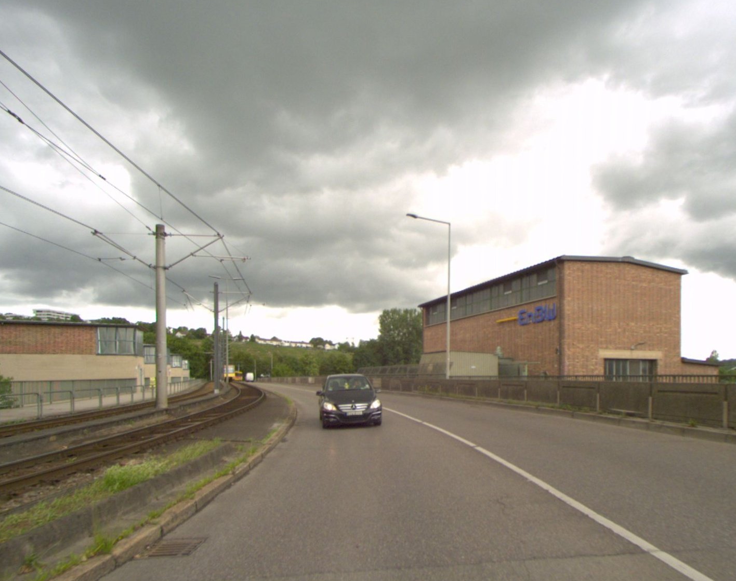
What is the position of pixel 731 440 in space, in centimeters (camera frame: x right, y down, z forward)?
(681, 274, 791)

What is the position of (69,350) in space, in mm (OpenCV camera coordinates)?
(-22891, 4886, 38732)

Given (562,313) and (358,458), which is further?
(562,313)

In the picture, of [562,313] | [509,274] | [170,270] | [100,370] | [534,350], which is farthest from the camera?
[100,370]

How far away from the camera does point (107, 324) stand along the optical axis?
39.6 m

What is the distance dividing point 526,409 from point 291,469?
395 inches

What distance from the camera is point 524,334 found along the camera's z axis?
3378 cm

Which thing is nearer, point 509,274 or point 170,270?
point 170,270

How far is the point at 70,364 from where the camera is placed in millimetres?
38557

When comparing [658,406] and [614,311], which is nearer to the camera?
[658,406]

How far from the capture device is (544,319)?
104ft

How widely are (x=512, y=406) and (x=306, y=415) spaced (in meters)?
8.18

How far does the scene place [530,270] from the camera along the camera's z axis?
3320 cm

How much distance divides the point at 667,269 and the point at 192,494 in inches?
1411

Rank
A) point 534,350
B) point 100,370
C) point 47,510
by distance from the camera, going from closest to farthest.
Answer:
point 47,510 → point 534,350 → point 100,370

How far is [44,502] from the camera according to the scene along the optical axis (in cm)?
593

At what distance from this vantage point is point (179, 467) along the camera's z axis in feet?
23.8

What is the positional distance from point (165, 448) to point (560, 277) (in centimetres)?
2728

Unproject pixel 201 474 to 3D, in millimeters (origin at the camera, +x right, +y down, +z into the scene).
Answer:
(-2509, 2800, 7031)

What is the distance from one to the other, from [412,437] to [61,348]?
36.6 metres

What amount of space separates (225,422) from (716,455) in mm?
12665

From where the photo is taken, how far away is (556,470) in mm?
6993

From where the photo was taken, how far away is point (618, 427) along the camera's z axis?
10776 mm
